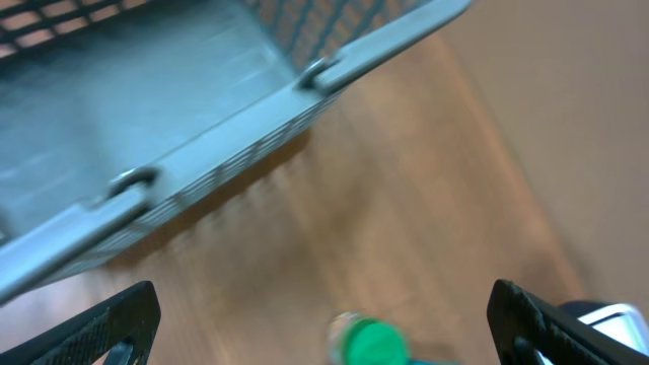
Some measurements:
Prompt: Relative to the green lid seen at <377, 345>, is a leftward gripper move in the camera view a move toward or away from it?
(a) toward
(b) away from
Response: b

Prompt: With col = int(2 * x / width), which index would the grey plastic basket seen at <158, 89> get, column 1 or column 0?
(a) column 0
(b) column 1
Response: a

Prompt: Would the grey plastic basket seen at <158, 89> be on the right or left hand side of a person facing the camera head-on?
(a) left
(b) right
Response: b

